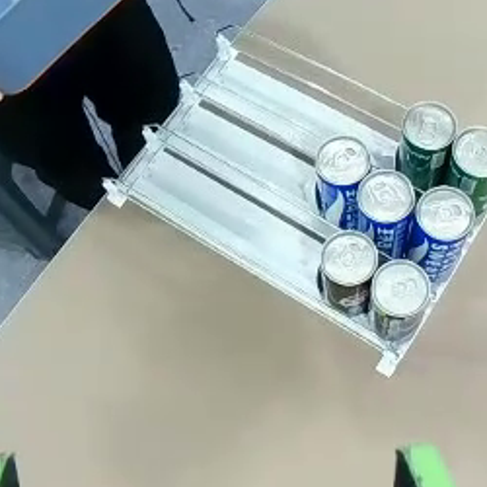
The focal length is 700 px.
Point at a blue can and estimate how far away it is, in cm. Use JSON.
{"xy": [386, 191], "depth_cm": 60.8}
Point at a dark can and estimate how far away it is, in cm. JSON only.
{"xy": [351, 260], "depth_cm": 61.1}
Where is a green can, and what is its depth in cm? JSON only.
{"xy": [429, 127], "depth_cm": 61.9}
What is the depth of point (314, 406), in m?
0.70
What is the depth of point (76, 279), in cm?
79.4
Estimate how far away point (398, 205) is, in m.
0.60
